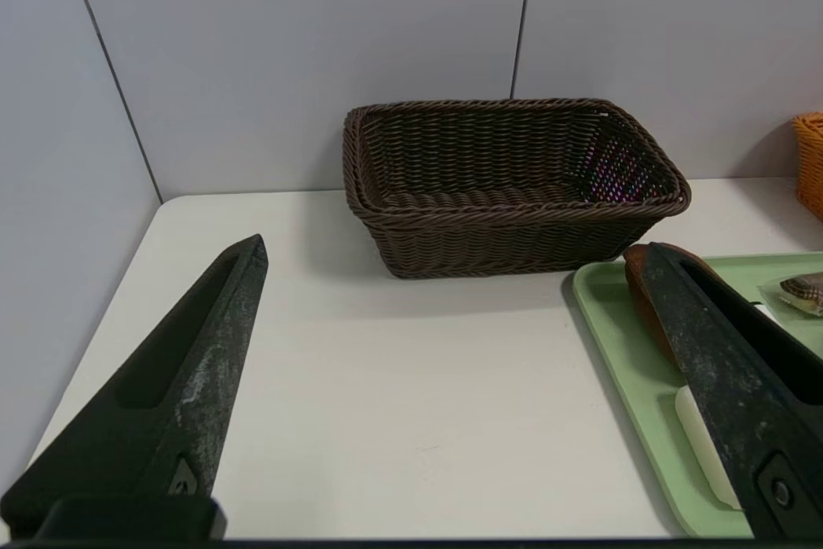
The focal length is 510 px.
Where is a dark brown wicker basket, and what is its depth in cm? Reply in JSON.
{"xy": [510, 186], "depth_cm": 59.5}
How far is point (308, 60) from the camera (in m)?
0.507
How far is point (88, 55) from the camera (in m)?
0.451
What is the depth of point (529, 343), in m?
0.431
